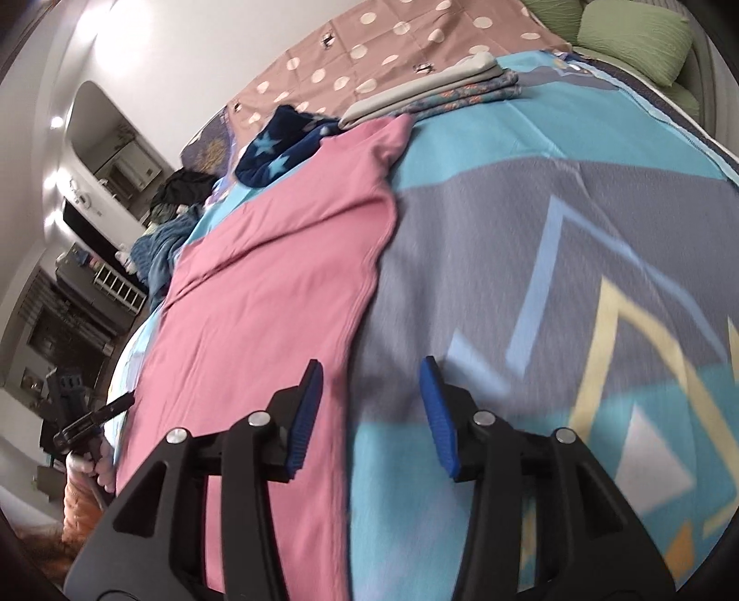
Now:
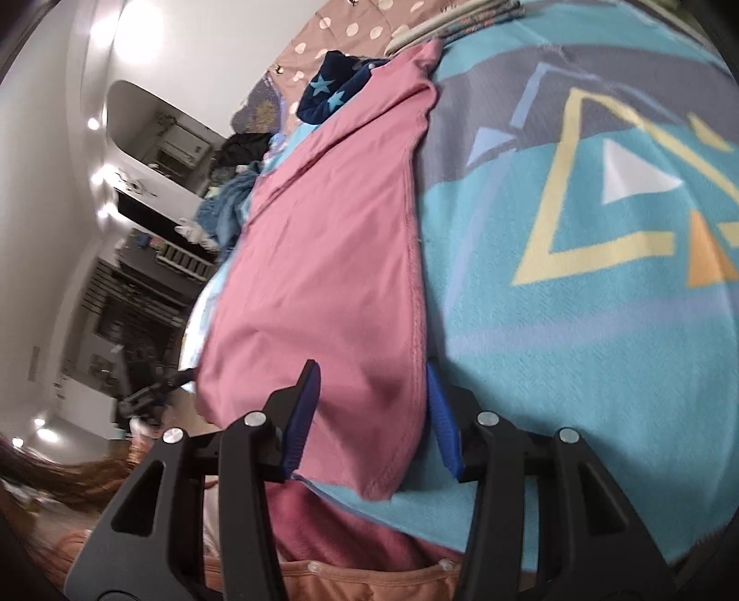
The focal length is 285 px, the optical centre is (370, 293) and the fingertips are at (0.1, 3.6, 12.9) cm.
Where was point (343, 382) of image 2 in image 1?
out of view
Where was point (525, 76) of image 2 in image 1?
[532, 229]
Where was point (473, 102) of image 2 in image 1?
[449, 258]
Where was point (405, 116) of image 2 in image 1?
[347, 249]
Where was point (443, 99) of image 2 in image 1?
[404, 231]
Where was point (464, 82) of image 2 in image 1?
[437, 207]
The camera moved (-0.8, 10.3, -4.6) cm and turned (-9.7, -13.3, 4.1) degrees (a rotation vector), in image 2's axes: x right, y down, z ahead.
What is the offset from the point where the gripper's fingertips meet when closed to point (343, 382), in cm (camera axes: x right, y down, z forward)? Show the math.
Match in image 1: out of view, so can't triangulate
Depth ≈ 13.6 cm
Right of the camera ≈ -1.3 cm
Down from the camera ≈ 4.4 cm
Offset = (right, down, depth) - fingertips = (-1.3, 4.4, 13.6) - (0.1, 3.6, 12.9) = (-1.4, 0.8, 0.7) cm
Between the fingers? yes
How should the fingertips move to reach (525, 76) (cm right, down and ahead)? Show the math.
Match in image 1: (532, 229)
Lens distortion: too large to triangulate
Depth ≈ 14.6 cm
Right of the camera ≈ 12.0 cm
Down from the camera ≈ -16.8 cm
Offset = (right, down, depth) - fingertips = (12.0, -16.8, 14.6) - (0.1, 3.6, 12.9) = (11.9, -20.4, 1.7) cm
Between the fingers? no
